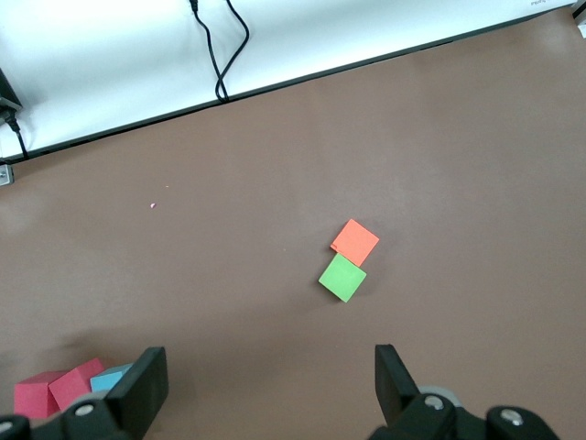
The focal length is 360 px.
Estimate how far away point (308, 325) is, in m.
0.648
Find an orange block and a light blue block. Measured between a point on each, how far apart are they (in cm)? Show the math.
Orange block: pixel (354, 242), depth ≈ 59.4 cm
Light blue block: pixel (103, 382), depth ≈ 59.3 cm
Offset across the image ≈ 48.6 cm
Depth offset = 59.4 − 59.3 = 0.1 cm
Straight-line distance = √(offset across the image² + depth offset²) = √(48.6² + 0.1²) = 48.6 cm
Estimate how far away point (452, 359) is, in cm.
62.3
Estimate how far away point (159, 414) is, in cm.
65.5
